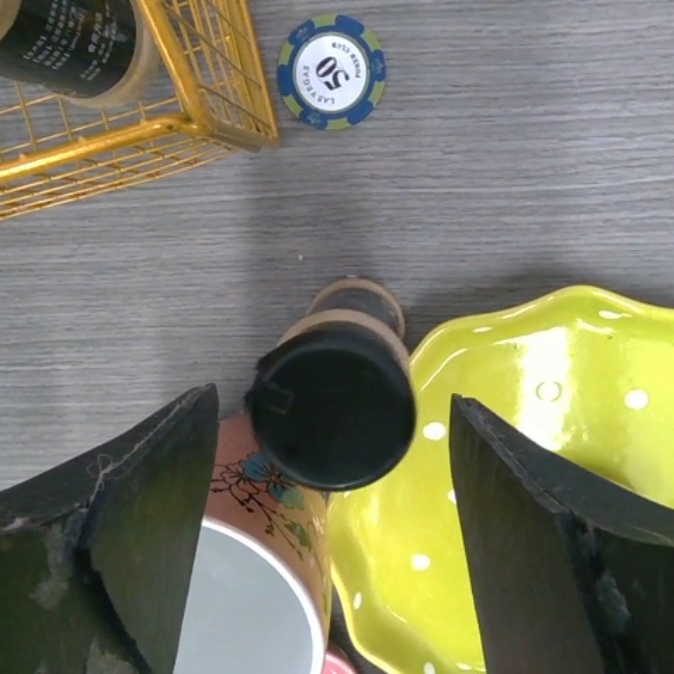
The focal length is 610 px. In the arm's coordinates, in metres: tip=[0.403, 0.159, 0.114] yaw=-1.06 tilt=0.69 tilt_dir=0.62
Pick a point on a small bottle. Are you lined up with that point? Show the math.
Small bottle: at (329, 400)
Going straight down, the gripper lands at: (330, 407)
Offset right in the picture ~ 0.001 m
Offset up in the picture ~ 0.003 m
Picture right, in the arm's axes = (cos(yaw), sin(yaw)) = (cos(-1.06), sin(-1.06)) = (0.489, -0.872)
Picture up, in the arm's axes = (-sin(yaw), cos(yaw)) = (0.872, 0.489)
Move = offset right * picture right + offset up * picture up = 0.001 * (0.489, -0.872) + 0.003 * (0.872, 0.489) = (0.003, 0.001) m
Goal = tip + move = (0.403, 0.159) + (0.003, 0.001) = (0.406, 0.160) m
Distance to move = sqrt(0.003**2 + 0.001**2) = 0.003 m
Lined up (within 0.02 m)? 0.003 < 0.02, so yes
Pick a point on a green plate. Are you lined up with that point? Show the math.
Green plate: at (635, 385)
Going straight down, the gripper lands at: (330, 407)
Offset right in the picture ~ 0.109 m
Offset up in the picture ~ -0.016 m (measured parallel to the ground, though from here the point appears above the landing spot)
Picture right, in the arm's axes = (cos(yaw), sin(yaw)) = (cos(-1.06), sin(-1.06)) = (0.489, -0.872)
Picture up, in the arm's axes = (-sin(yaw), cos(yaw)) = (0.872, 0.489)
Move = offset right * picture right + offset up * picture up = 0.109 * (0.489, -0.872) + (-0.016) * (0.872, 0.489) = (0.039, -0.103) m
Goal = tip + move = (0.403, 0.159) + (0.039, -0.103) = (0.442, 0.056) m
Distance to move = sqrt(0.039**2 + (-0.103)**2) = 0.110 m
Lined up (within 0.02 m)? 0.110 >= 0.02, so no
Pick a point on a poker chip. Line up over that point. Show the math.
Poker chip: at (333, 56)
Going straight down, the gripper lands at: (330, 407)
Offset right in the picture ~ -0.009 m
Offset up in the picture ~ 0.104 m
Picture right, in the arm's axes = (cos(yaw), sin(yaw)) = (cos(-1.06), sin(-1.06)) = (0.489, -0.872)
Picture up, in the arm's axes = (-sin(yaw), cos(yaw)) = (0.872, 0.489)
Move = offset right * picture right + offset up * picture up = -0.009 * (0.489, -0.872) + 0.104 * (0.872, 0.489) = (0.086, 0.059) m
Goal = tip + move = (0.403, 0.159) + (0.086, 0.059) = (0.489, 0.218) m
Distance to move = sqrt(0.086**2 + 0.059**2) = 0.104 m
Lined up already (within 0.02 m)? 0.104 >= 0.02, so no
